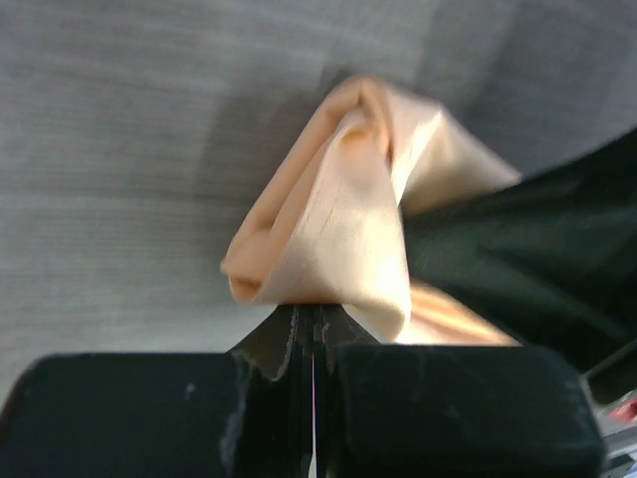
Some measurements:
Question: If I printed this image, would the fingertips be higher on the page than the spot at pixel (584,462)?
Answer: Yep.

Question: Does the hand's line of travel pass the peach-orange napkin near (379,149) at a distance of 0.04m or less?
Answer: Nope.

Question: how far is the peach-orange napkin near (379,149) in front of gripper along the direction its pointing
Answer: 0.015m.

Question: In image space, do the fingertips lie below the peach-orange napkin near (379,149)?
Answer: Yep.

